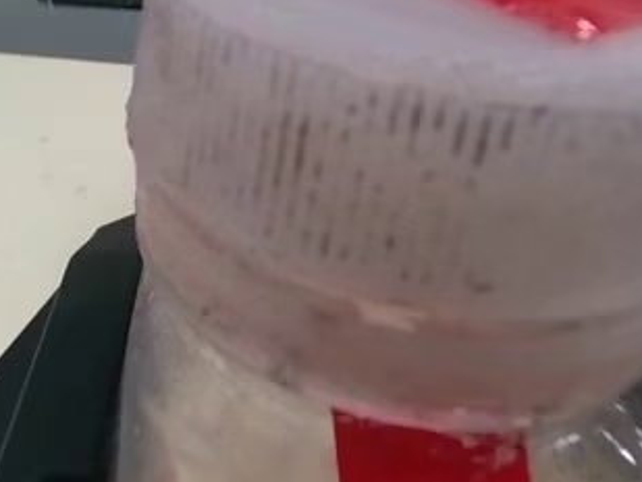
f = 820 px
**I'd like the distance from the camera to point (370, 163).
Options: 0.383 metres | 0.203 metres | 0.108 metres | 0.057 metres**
0.057 metres

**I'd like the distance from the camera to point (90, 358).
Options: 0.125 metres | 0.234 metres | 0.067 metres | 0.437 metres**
0.067 metres

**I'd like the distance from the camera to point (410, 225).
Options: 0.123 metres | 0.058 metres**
0.058 metres

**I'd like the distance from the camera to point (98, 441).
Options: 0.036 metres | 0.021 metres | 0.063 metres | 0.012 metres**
0.063 metres

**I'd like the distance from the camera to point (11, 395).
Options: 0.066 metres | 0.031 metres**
0.066 metres

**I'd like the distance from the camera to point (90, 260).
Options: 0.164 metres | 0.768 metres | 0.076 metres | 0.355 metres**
0.076 metres

